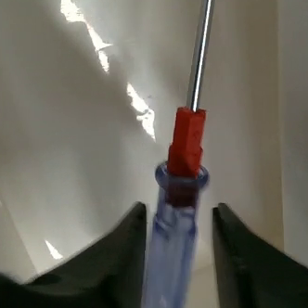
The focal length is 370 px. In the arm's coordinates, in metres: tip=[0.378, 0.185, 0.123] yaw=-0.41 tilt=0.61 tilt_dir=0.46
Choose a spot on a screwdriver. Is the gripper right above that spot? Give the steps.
Screwdriver: at (178, 235)
Spot straight below the gripper: (134, 158)
Gap right in the image: about -0.010 m (as if seen from straight overhead; perspective puts the point's pixel right of the landing spot)
Gap up in the image: about 0.006 m (as if seen from straight overhead; perspective puts the point's pixel below the landing spot)
Image right, in the arm's axes = (cos(yaw), sin(yaw)) = (cos(-0.41), sin(-0.41)) = (0.917, -0.399)
Image up, in the arm's axes = (-sin(yaw), cos(yaw)) = (0.399, 0.917)
Move = gap right * image right + gap up * image up = -0.010 * (0.917, -0.399) + 0.006 * (0.399, 0.917) = (-0.007, 0.009) m
New position = tip + move = (0.378, 0.185) + (-0.007, 0.009) = (0.371, 0.194) m
Length of the move = sqrt((-0.007)^2 + 0.009^2) = 0.011 m
Lined up (within 0.02 m)? 0.011 < 0.02, so yes
